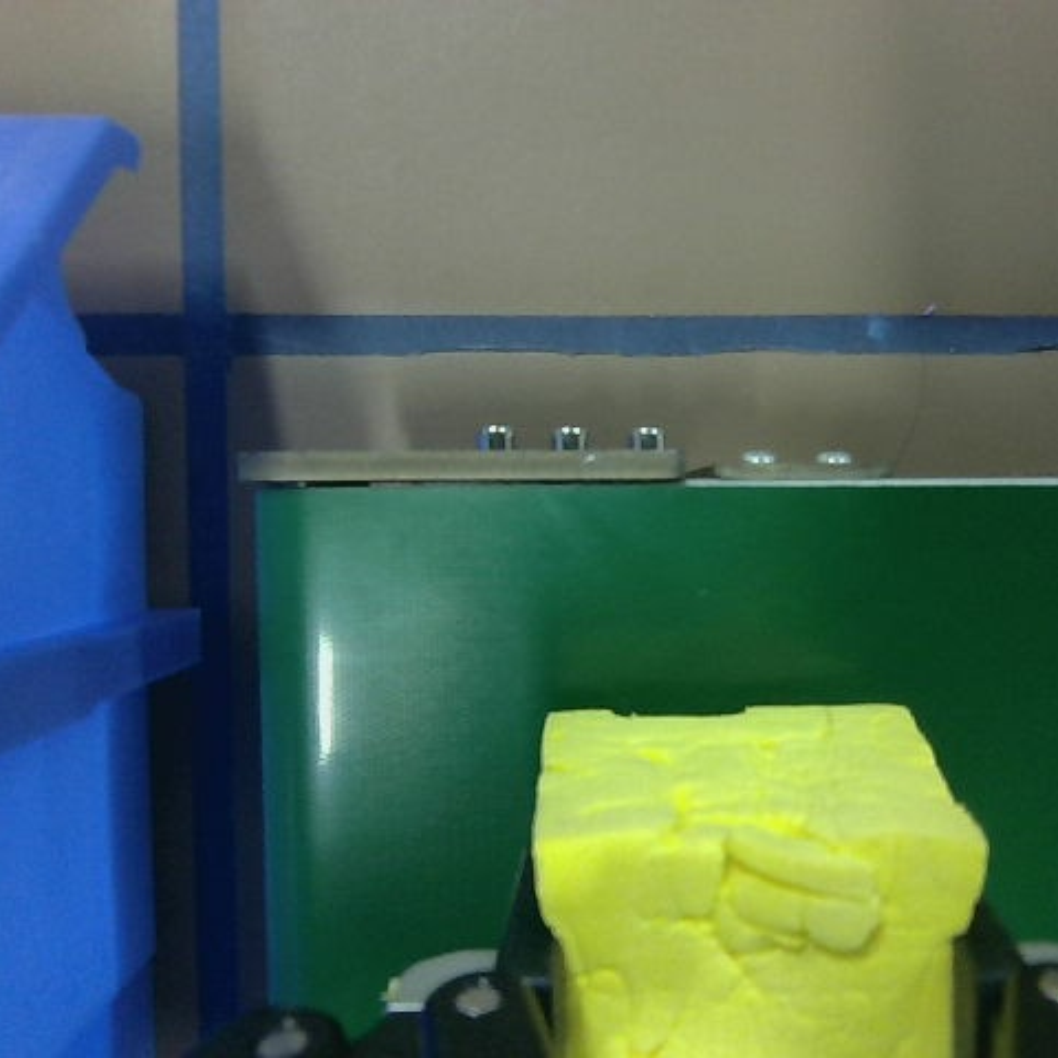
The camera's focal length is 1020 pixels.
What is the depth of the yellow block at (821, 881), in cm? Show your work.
Real size ≈ 5.6 cm
Edge pixels: (536, 881), (981, 881)
Apparent size = 981 - 536 = 445 px
Depth = focal length × real size / apparent size = 1020 × 5.6 / 445 = 12.8 cm
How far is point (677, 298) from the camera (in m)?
0.249
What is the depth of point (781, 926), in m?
0.127
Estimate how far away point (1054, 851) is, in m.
0.186
